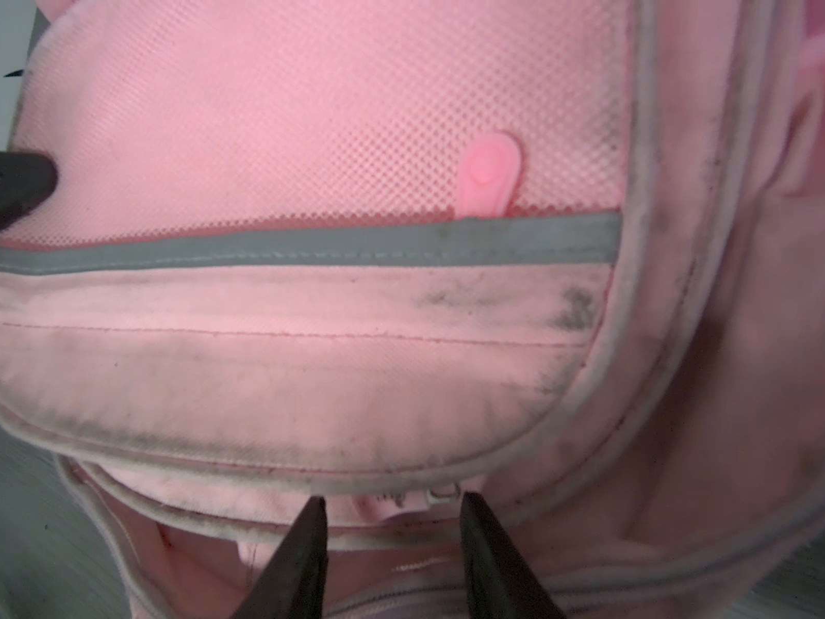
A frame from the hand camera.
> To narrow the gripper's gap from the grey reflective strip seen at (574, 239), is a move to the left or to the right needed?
Right
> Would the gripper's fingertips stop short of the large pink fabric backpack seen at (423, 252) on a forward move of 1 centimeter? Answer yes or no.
Yes
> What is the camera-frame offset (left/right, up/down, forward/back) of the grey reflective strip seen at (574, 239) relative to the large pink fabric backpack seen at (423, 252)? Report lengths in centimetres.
3.3 centimeters to the right / 0.1 centimeters up / 1.0 centimeters back
